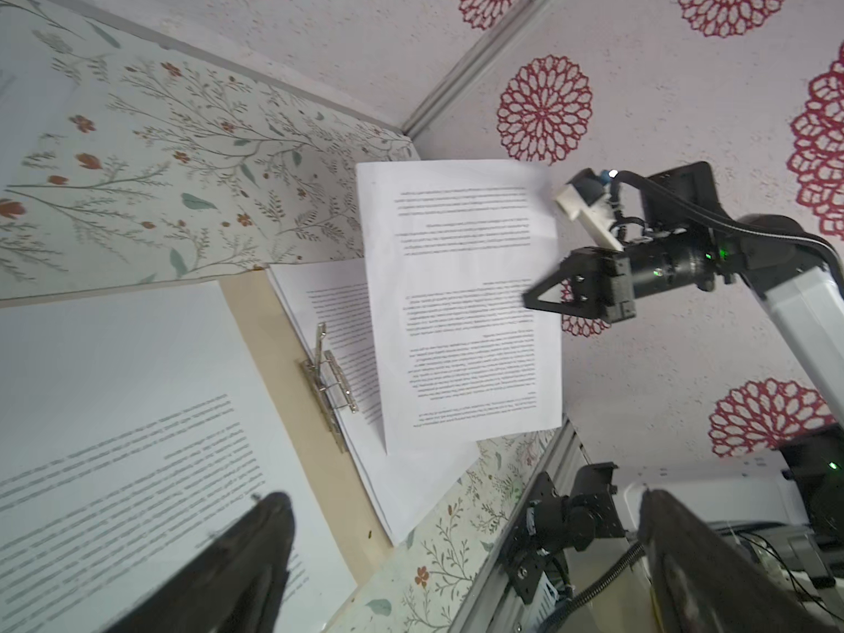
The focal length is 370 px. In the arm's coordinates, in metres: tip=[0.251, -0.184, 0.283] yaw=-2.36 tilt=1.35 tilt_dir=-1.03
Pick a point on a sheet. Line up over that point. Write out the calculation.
Sheet: at (322, 292)
Spot straight below the gripper: (136, 621)
Gap right in the image ≈ 0.036 m
Gap up in the image ≈ 0.301 m
Image right, in the arm's axes = (cos(yaw), sin(yaw)) = (cos(-2.36), sin(-2.36)) = (-0.710, -0.704)
Image up, in the arm's axes = (-sin(yaw), cos(yaw)) = (0.704, -0.710)
Move = gap right * image right + gap up * image up = 0.036 * (-0.710, -0.704) + 0.301 * (0.704, -0.710) = (0.186, -0.239) m
Target = tip + move = (0.251, -0.184) + (0.186, -0.239) = (0.437, -0.423) m
Distance to move = sqrt(0.186^2 + (-0.239)^2) = 0.303 m
Lined up before moving (within 0.02 m)? 0.303 >= 0.02, so no
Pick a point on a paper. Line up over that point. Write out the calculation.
Paper: at (458, 223)
Spot straight below the gripper: (136, 621)
Gap right in the image ≈ 0.087 m
Gap up in the image ≈ 0.310 m
Image right, in the arm's axes = (cos(yaw), sin(yaw)) = (cos(-2.36), sin(-2.36)) = (-0.710, -0.704)
Image up, in the arm's axes = (-sin(yaw), cos(yaw)) = (0.704, -0.710)
Move = gap right * image right + gap up * image up = 0.087 * (-0.710, -0.704) + 0.310 * (0.704, -0.710) = (0.156, -0.281) m
Target = tip + move = (0.251, -0.184) + (0.156, -0.281) = (0.407, -0.465) m
Distance to move = sqrt(0.156^2 + (-0.281)^2) = 0.321 m
Lined up before moving (within 0.02 m)? 0.321 >= 0.02, so no
